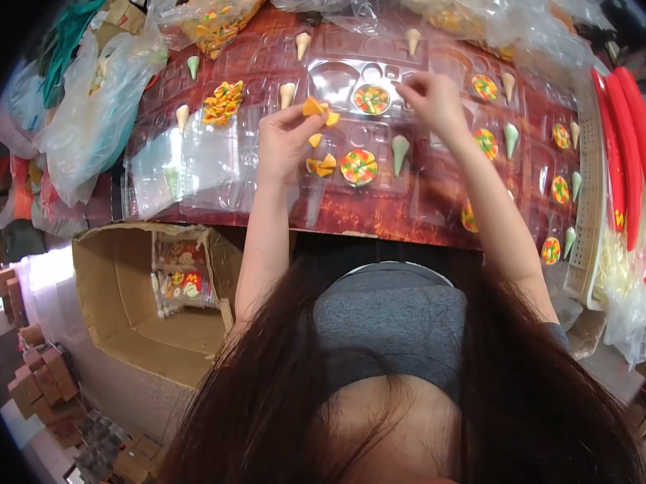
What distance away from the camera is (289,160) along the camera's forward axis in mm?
278

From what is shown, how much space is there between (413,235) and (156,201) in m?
0.495

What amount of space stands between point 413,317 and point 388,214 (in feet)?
0.737

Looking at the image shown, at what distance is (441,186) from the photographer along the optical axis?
0.382 metres

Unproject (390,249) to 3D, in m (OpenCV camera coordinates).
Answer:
(0.114, 0.013, 0.410)

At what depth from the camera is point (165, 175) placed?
411mm

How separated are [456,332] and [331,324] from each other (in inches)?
4.46

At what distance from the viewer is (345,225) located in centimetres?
40.8

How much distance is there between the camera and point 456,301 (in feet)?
0.670

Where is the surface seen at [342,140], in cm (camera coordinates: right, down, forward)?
(3.0, -16.9, 39.2)

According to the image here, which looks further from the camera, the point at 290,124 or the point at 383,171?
the point at 383,171

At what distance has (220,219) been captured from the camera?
43.3 cm

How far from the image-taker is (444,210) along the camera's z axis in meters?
0.381

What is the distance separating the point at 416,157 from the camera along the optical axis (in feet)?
1.218

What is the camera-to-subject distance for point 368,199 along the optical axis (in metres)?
0.399

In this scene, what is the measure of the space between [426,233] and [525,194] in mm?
220

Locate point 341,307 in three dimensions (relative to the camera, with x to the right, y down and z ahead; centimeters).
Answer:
(1.7, 6.2, 22.9)

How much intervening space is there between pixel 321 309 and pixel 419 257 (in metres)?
0.237

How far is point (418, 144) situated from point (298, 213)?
0.230 m
